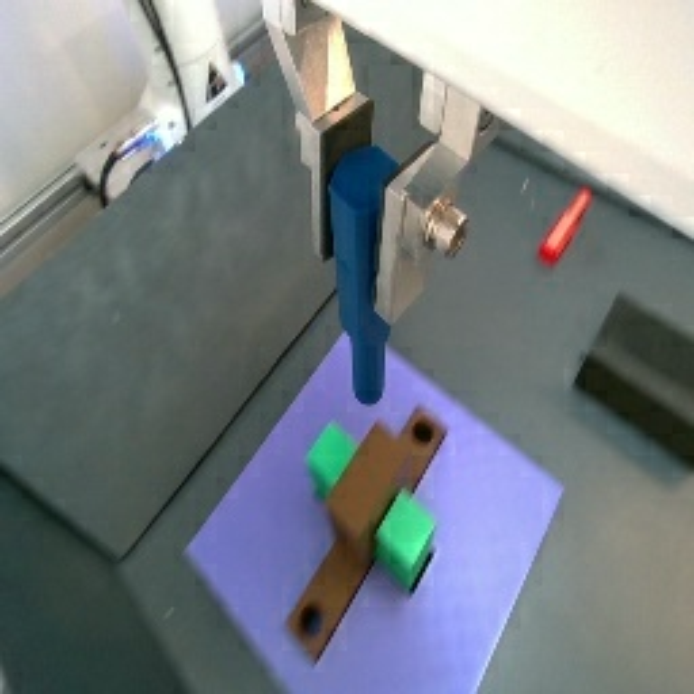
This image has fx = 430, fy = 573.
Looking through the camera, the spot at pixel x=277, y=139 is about 49.6 centimeters away.
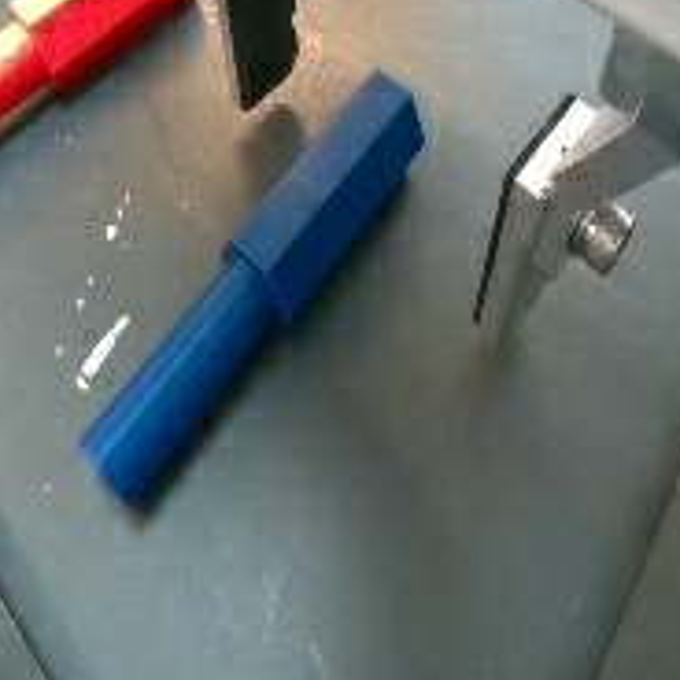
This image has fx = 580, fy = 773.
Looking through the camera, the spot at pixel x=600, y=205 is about 10.1 centimeters away.
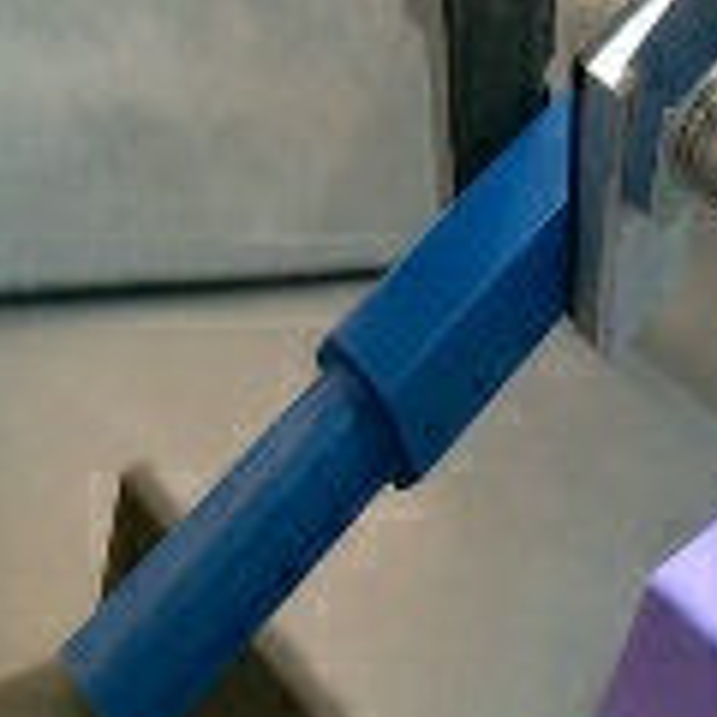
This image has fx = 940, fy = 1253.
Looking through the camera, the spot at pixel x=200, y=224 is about 45.0 centimeters away.
